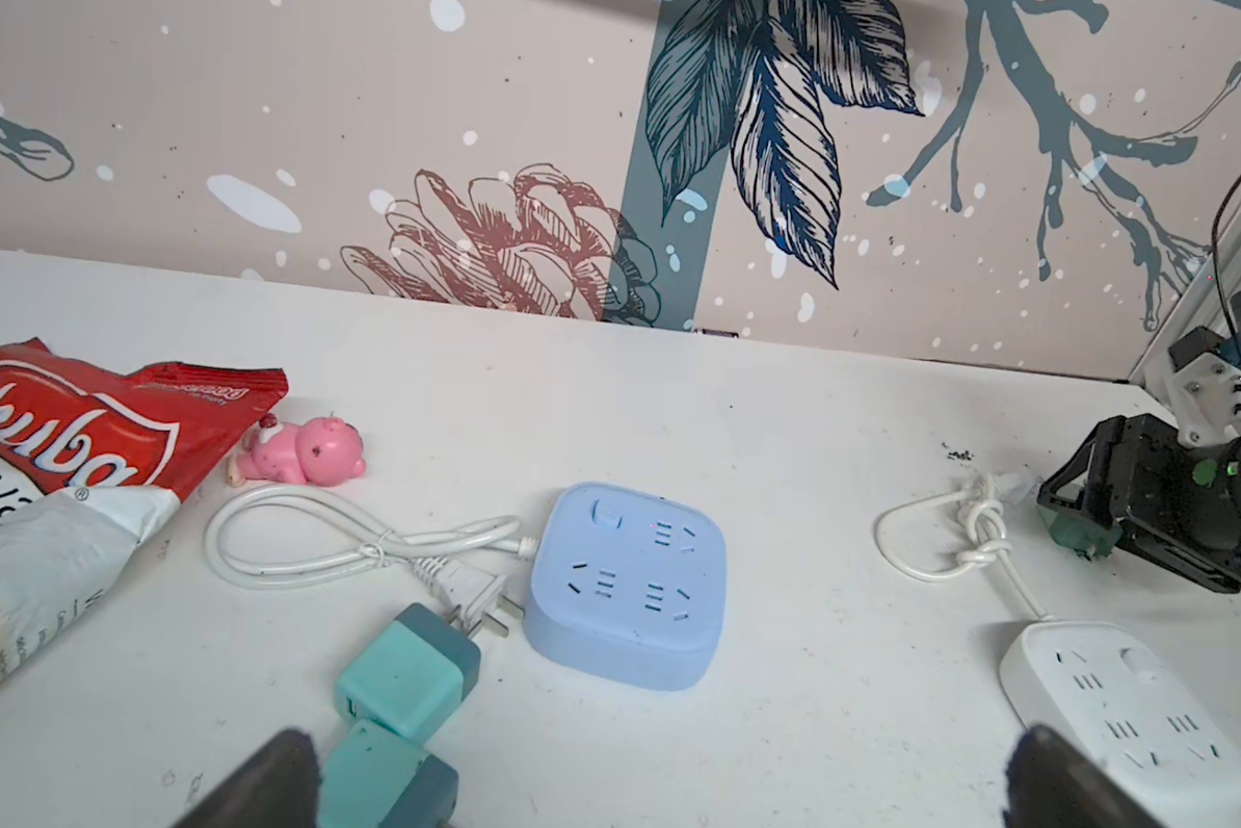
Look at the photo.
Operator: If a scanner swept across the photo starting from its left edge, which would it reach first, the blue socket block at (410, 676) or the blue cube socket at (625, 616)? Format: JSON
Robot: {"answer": "the blue socket block"}
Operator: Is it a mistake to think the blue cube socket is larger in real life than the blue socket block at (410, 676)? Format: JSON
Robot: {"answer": "no"}
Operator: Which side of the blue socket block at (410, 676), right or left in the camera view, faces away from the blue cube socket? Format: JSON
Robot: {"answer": "left"}
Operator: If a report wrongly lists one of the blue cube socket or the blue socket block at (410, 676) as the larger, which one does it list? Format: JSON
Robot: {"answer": "the blue socket block"}
